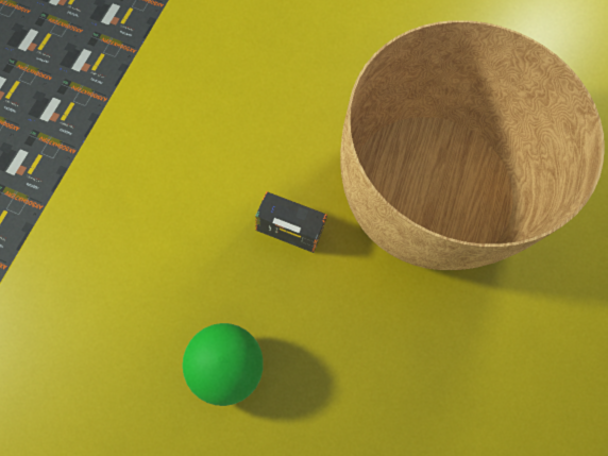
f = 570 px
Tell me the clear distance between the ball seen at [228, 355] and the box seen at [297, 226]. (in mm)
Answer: 95 millimeters.
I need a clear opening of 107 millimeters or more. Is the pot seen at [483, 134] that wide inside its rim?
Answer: Yes.
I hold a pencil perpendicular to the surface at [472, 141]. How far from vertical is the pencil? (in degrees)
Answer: 0°.
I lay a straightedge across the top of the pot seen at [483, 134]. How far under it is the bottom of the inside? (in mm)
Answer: 122 millimeters.
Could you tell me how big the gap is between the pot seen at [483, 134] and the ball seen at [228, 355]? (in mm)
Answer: 134 millimeters.
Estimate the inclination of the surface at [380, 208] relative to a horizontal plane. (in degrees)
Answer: 89°.
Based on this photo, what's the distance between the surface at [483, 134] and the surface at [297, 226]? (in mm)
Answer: 223 millimeters.
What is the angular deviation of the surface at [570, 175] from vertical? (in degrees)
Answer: 4°.
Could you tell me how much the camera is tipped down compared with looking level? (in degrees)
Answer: 70°.
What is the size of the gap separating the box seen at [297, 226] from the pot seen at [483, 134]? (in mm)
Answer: 22 millimeters.
